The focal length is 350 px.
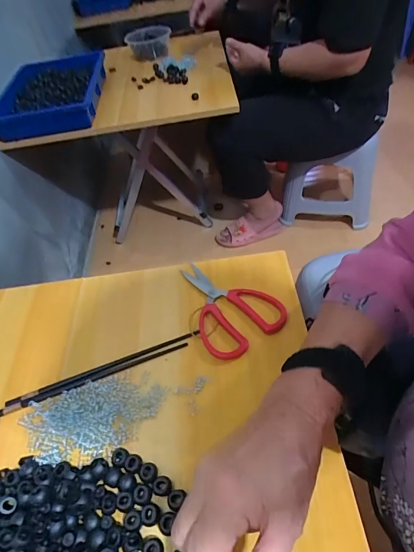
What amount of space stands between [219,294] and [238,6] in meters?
0.956

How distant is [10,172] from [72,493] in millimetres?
856

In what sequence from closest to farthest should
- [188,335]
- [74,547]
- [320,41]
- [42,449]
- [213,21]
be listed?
[74,547], [42,449], [188,335], [320,41], [213,21]

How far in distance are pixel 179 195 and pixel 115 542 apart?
1120mm

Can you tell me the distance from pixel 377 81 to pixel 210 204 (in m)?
0.717

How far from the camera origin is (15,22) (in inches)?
49.08

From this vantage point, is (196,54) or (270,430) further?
(196,54)

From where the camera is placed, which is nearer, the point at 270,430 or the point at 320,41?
the point at 270,430

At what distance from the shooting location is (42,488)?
1.015 ft

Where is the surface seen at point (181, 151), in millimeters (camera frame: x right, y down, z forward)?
(-100, -491, 1425)

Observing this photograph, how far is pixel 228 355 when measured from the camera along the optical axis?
393mm

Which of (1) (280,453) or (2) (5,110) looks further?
(2) (5,110)

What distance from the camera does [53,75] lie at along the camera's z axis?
1.040m

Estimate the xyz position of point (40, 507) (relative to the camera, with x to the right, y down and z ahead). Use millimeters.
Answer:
(-150, 209, 306)

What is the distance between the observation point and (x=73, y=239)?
126.5 cm

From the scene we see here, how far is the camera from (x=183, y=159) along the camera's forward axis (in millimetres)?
1476

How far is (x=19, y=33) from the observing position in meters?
1.278

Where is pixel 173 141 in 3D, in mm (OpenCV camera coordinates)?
(-124, -508, 1361)

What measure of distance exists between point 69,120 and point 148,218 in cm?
57.4

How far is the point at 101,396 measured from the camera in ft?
1.263

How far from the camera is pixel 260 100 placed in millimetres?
953

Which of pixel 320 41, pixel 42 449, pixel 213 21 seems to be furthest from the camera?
pixel 213 21

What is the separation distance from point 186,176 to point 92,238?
0.476 m
